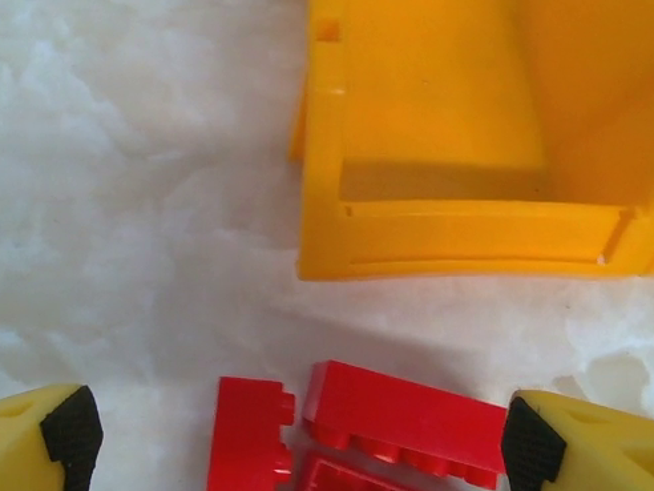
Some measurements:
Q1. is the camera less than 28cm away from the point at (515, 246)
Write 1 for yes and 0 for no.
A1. 1

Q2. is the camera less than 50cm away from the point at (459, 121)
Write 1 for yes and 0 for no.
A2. 1

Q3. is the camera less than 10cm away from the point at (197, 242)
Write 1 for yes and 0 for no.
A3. 0

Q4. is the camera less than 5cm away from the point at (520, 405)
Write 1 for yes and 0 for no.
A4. 0

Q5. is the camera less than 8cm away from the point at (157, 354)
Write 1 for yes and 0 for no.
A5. 0

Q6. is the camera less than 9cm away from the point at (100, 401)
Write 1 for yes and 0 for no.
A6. 0

